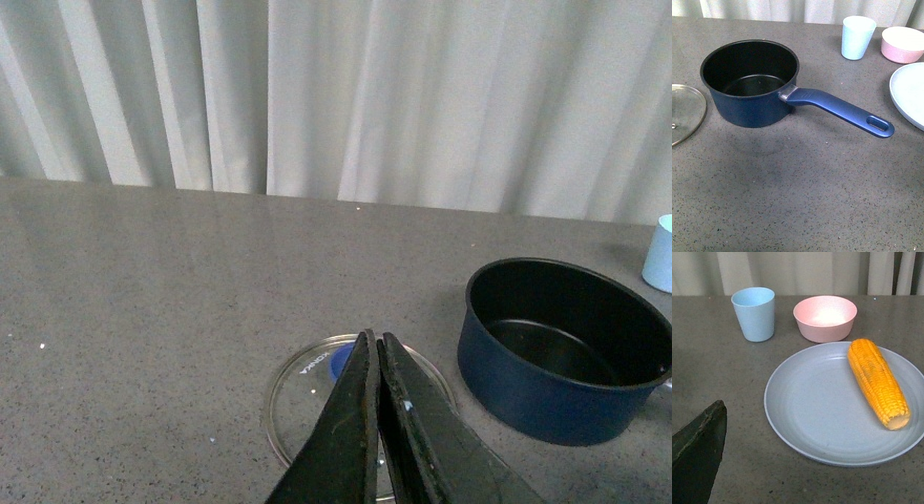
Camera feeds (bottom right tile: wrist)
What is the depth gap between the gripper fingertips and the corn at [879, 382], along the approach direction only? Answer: Something like 23 cm.
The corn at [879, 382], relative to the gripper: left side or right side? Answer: Right, I think.
